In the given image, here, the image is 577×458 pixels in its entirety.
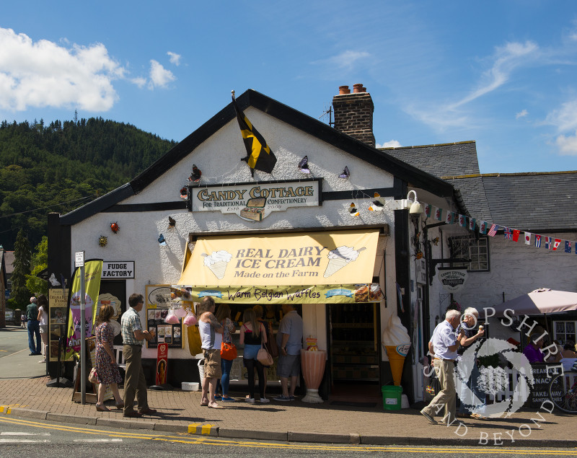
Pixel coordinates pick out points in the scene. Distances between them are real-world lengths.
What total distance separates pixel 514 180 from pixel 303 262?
10.3 m

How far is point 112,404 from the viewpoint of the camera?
32.0 feet

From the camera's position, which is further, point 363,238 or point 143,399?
point 363,238

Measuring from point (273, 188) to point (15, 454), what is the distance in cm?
651

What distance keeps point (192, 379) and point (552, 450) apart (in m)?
6.78

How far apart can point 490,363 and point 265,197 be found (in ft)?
16.7

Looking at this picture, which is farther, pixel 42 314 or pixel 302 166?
pixel 42 314

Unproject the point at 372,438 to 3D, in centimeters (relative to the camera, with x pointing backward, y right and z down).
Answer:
(-772, 111, 278)

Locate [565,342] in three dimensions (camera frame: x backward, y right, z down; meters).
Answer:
(-15.16, 7.21, 2.97)

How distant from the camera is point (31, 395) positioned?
10.6m

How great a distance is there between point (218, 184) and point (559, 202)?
10143 millimetres

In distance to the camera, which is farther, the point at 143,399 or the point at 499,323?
the point at 499,323

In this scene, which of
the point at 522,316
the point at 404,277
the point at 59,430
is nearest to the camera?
the point at 59,430

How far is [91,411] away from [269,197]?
4.97 meters

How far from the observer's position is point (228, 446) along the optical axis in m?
7.38

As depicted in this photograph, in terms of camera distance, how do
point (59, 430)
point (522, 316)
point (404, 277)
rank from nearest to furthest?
point (59, 430)
point (404, 277)
point (522, 316)

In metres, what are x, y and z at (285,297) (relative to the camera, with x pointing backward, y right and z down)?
(-9.96, -0.06, 1.17)

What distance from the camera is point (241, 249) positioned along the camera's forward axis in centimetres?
1114

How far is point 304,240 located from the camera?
11.0 m

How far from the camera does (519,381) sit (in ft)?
32.6

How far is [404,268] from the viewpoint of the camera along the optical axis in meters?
10.4

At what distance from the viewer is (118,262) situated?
12.1 m

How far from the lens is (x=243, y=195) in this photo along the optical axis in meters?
11.6
